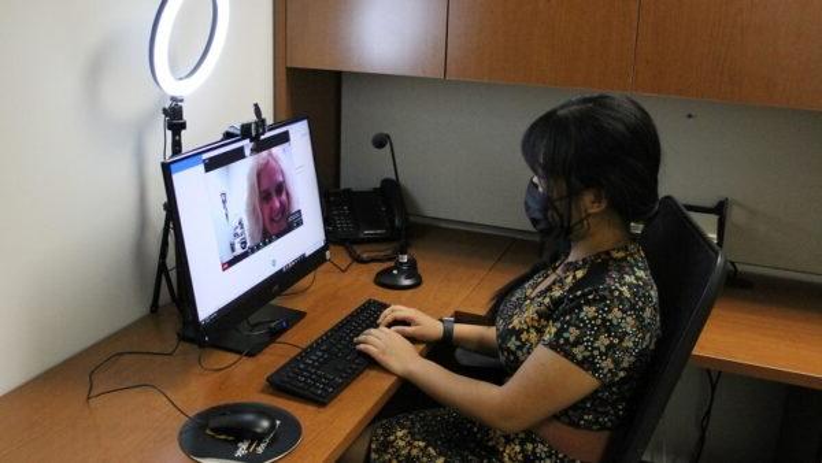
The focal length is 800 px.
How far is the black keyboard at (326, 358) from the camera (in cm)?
147.2
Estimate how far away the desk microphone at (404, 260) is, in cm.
197.4
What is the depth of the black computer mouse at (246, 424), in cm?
125.3
